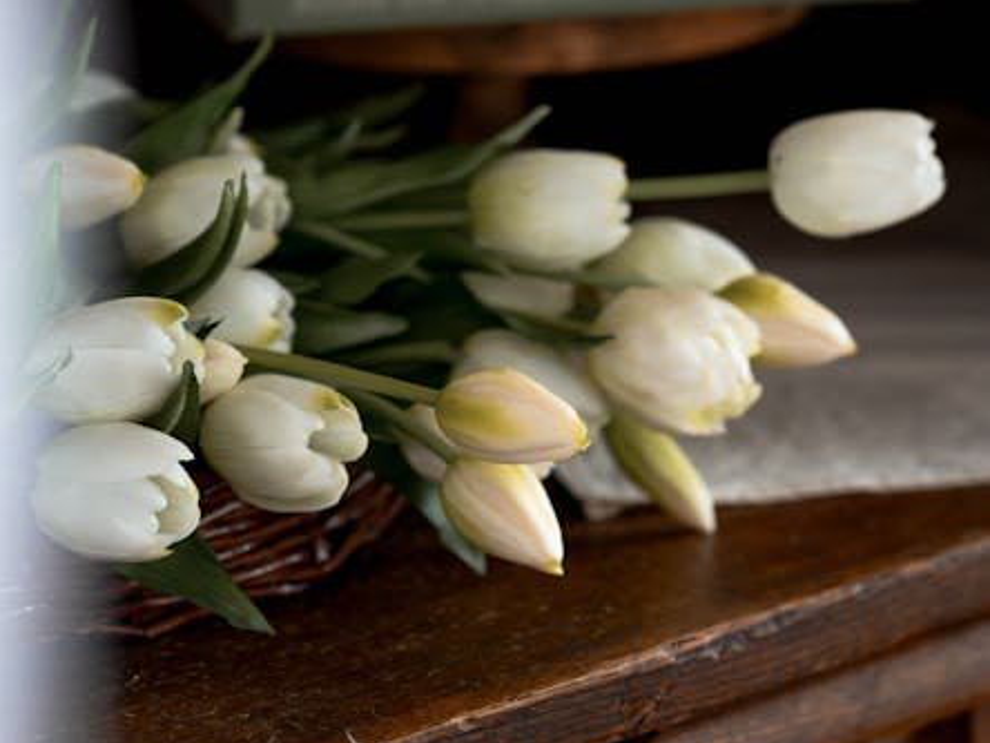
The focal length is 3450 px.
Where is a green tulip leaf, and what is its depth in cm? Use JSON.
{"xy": [400, 175], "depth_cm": 117.5}
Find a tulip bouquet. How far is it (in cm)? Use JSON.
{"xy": [391, 317], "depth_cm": 113.9}
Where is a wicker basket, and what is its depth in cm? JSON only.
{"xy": [259, 552], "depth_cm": 111.0}
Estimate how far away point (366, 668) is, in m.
1.08
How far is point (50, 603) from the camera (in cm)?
107.2
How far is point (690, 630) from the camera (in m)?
1.10
